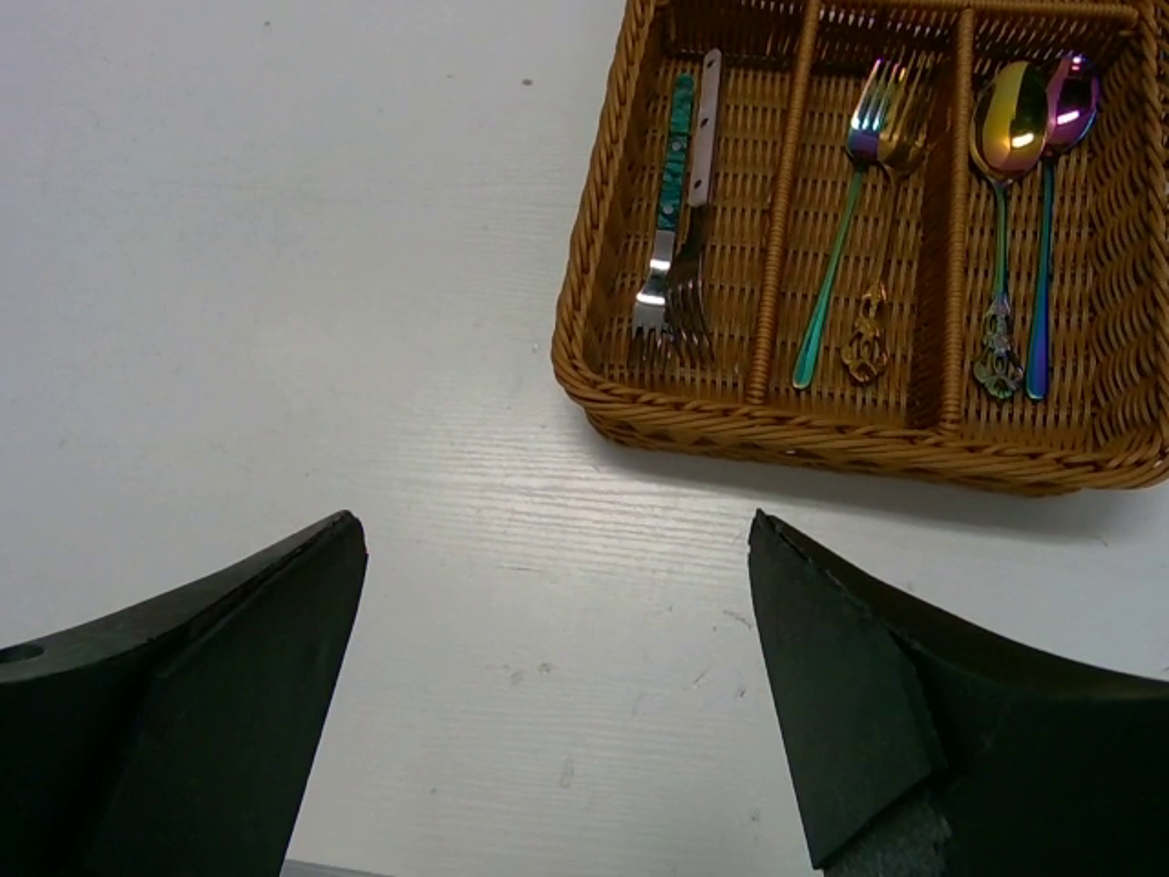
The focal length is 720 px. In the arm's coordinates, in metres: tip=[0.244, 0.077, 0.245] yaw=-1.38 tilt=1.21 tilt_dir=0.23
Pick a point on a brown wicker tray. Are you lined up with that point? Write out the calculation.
Brown wicker tray: at (800, 55)
Spot straight below the gripper: (623, 625)
Gap right in the image: about 0.105 m
Gap up in the image: about 0.302 m
Image right, in the arm's axes = (cos(yaw), sin(yaw)) = (cos(-1.38), sin(-1.38)) = (0.190, -0.982)
Image up, in the arm's axes = (-sin(yaw), cos(yaw)) = (0.982, 0.190)
Move = gap right * image right + gap up * image up = 0.105 * (0.190, -0.982) + 0.302 * (0.982, 0.190) = (0.317, -0.046) m
Goal = tip + move = (0.244, 0.077) + (0.317, -0.046) = (0.561, 0.031) m
Distance to move = sqrt(0.317^2 + (-0.046)^2) = 0.320 m
Lined up (within 0.02 m)? 0.320 >= 0.02, so no
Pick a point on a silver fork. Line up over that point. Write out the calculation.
Silver fork: at (651, 329)
Spot straight below the gripper: (623, 625)
Gap right in the image: about 0.018 m
Gap up in the image: about 0.163 m
Image right, in the arm's axes = (cos(yaw), sin(yaw)) = (cos(-1.38), sin(-1.38)) = (0.190, -0.982)
Image up, in the arm's axes = (-sin(yaw), cos(yaw)) = (0.982, 0.190)
Move = gap right * image right + gap up * image up = 0.018 * (0.190, -0.982) + 0.163 * (0.982, 0.190) = (0.163, 0.013) m
Goal = tip + move = (0.244, 0.077) + (0.163, 0.013) = (0.407, 0.090) m
Distance to move = sqrt(0.163^2 + 0.013^2) = 0.164 m
Already lined up (within 0.02 m)? 0.164 >= 0.02, so no
